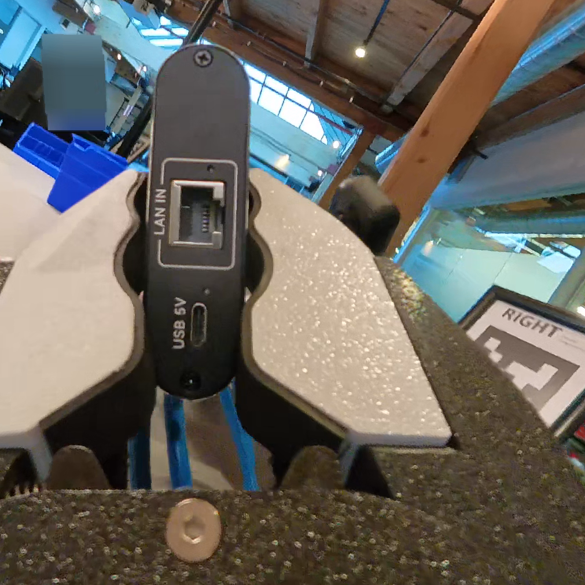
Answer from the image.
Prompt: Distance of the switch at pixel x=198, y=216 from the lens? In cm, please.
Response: 9.7 centimeters

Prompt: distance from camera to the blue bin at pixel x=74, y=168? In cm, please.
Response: 57.5 centimeters

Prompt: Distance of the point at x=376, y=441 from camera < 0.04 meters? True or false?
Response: false

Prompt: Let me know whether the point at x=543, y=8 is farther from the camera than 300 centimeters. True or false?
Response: false

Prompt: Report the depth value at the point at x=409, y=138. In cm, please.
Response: 195.7 centimeters

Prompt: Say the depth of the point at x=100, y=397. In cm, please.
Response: 6.6 centimeters

